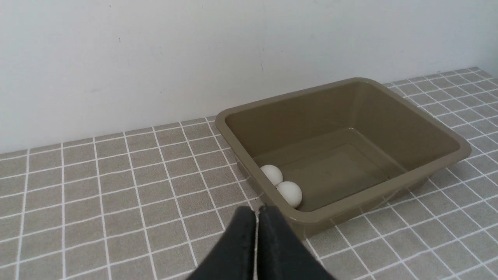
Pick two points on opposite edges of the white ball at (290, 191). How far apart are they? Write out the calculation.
True span ≈ 3.7 cm
Opposite edges: (282, 182), (300, 203)
Span in pixels = sqrt((300 - 282)^2 + (203 - 182)^2) = 28 px
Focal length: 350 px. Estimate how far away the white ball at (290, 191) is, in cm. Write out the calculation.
Depth = focal length * true span / span in pixels = 350 * 3.7 / 28 = 46.2 cm
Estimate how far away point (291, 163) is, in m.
0.56
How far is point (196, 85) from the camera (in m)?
0.60
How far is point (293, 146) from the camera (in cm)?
59.3
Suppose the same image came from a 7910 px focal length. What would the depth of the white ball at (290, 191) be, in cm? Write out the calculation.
Depth = focal length * true span / span in pixels = 7910 * 3.7 / 28 = 1045.2 cm
